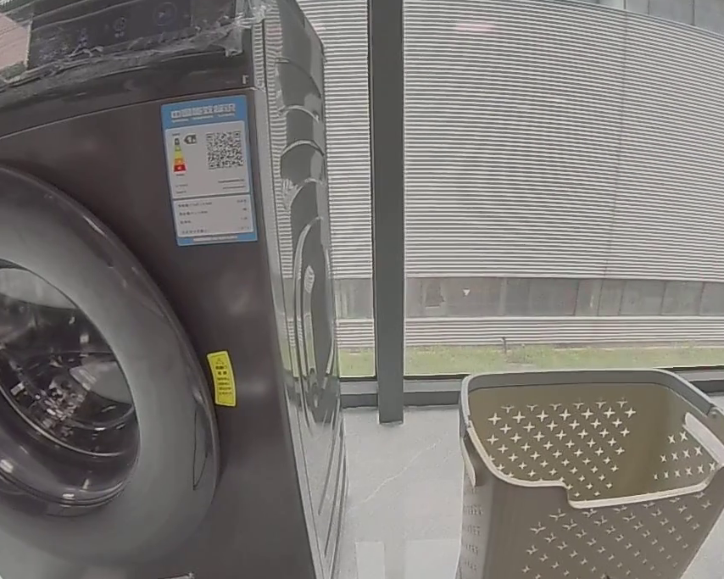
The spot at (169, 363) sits 38 cm from the camera.
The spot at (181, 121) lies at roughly 31 cm from the camera.
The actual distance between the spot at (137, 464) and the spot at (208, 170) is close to 32 cm.
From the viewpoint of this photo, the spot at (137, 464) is 42 cm away.
